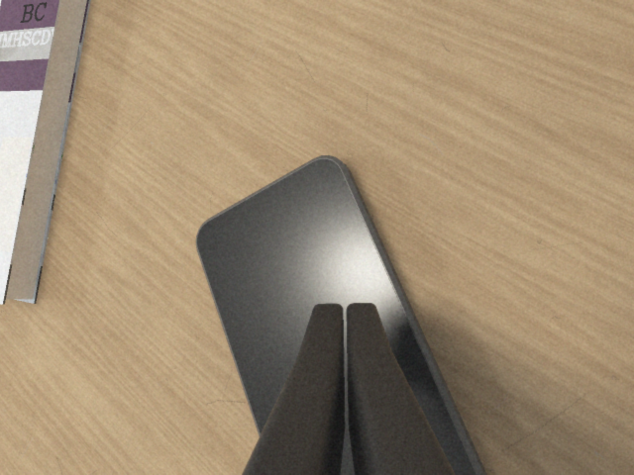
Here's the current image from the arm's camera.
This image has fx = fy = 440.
In this photo, of the phone at pixel x=305, y=266 and the surface at x=142, y=131, the one closer to the camera is the phone at pixel x=305, y=266.
The estimated depth of the surface at x=220, y=433 from the camera is 177 mm.
The distance separating the surface at x=113, y=323 and the phone at pixel x=305, y=266 is roughly 101 mm.
The image puts the surface at x=113, y=323 at a depth of 205 mm.
Comparing the surface at x=223, y=457 with the surface at x=188, y=58, the nearer to the camera is the surface at x=223, y=457.
